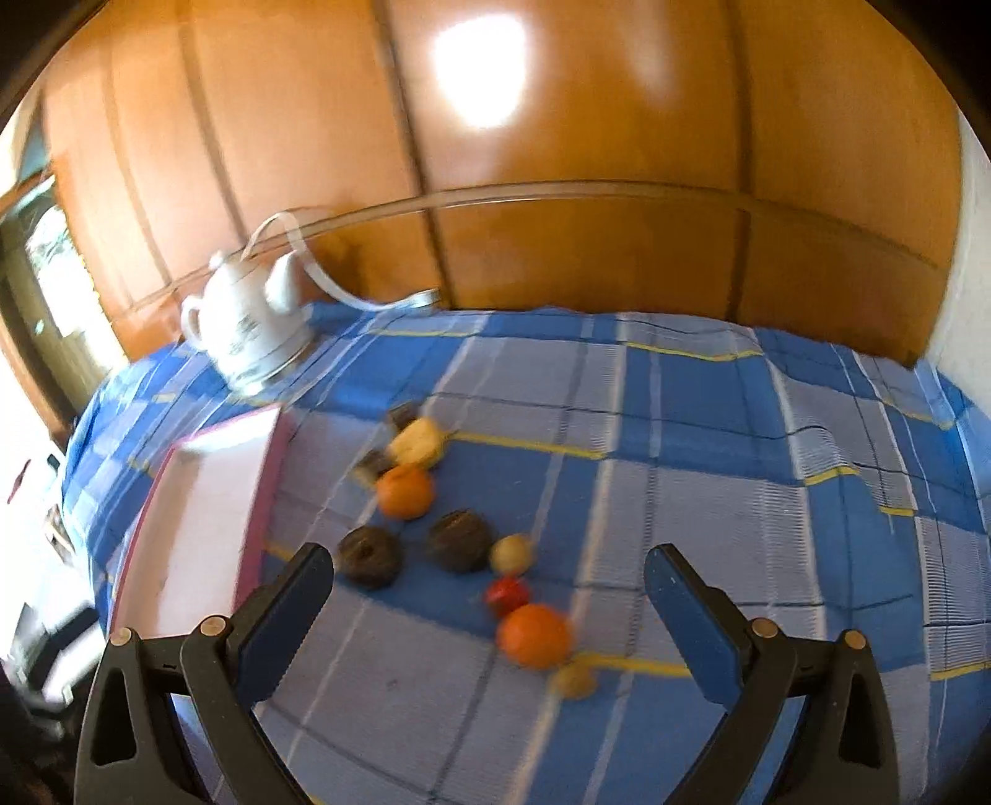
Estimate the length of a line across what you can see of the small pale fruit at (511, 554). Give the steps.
Real size ~ 2.7 cm
Opposite edges: (489, 554), (533, 554)
Apparent size = 533 - 489 = 44 px
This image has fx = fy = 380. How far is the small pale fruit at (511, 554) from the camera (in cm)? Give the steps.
Depth = focal length * real size / apparent size = 380 * 2.7 / 44 = 23.3 cm
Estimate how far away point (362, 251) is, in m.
0.498
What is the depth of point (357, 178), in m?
0.411
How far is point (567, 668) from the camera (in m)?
0.173
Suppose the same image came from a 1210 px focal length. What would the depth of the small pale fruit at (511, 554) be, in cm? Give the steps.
Depth = focal length * real size / apparent size = 1210 * 2.7 / 44 = 74.2 cm
